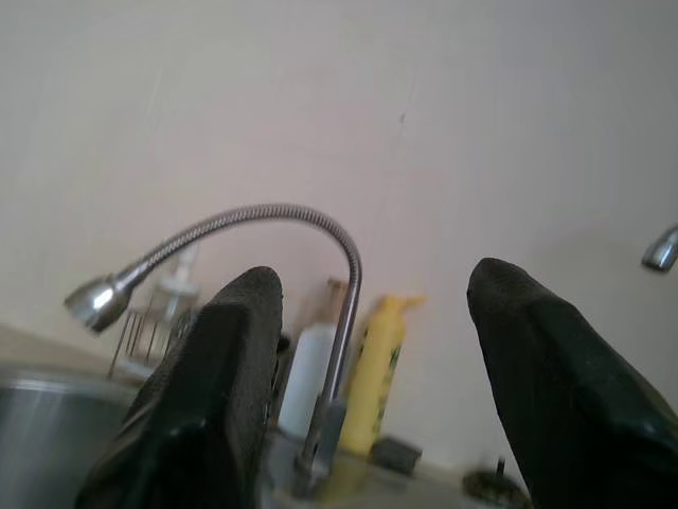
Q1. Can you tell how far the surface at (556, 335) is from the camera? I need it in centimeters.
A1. Estimated at 6.5 centimeters.

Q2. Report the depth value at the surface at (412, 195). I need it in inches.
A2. Maybe 23.2 inches.

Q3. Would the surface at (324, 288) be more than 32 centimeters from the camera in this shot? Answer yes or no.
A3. Yes.

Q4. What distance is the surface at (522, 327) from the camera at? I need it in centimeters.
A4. Looks like 7.2 centimeters.

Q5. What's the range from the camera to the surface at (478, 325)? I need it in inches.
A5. The surface at (478, 325) sits about 3.8 inches away.

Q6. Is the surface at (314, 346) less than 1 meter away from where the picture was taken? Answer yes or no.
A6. Yes.

